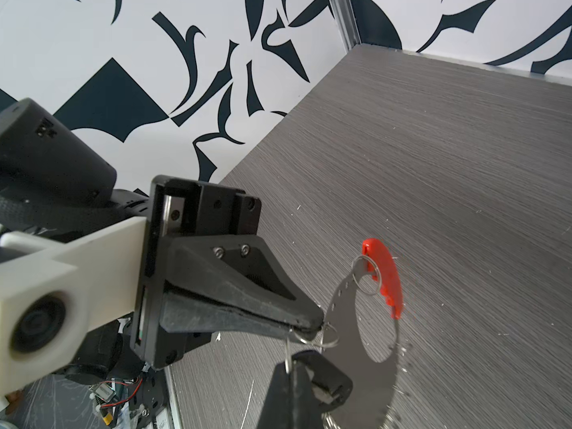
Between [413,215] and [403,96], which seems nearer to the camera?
[413,215]

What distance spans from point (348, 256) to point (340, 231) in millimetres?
45

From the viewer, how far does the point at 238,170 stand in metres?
0.653

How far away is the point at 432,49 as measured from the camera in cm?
54.7

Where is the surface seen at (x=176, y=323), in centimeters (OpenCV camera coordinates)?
(-5.6, 5.3, 13.9)

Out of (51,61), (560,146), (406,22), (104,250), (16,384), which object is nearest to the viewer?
(16,384)

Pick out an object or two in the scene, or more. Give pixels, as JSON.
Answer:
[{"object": "keyring", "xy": [382, 281]}]

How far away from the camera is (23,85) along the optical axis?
0.478 metres

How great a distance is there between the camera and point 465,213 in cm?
34.5

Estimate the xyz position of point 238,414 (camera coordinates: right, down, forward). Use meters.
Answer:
(-0.064, 0.255, 0.360)

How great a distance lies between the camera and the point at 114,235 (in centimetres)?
13.2

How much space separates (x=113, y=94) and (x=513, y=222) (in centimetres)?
69.4

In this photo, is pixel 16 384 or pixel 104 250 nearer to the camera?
pixel 16 384

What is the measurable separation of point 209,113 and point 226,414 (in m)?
0.571

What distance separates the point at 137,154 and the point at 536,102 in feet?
2.400

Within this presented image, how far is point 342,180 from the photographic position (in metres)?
0.477

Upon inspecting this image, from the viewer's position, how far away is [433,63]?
0.511m

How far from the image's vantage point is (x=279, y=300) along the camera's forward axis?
130 millimetres
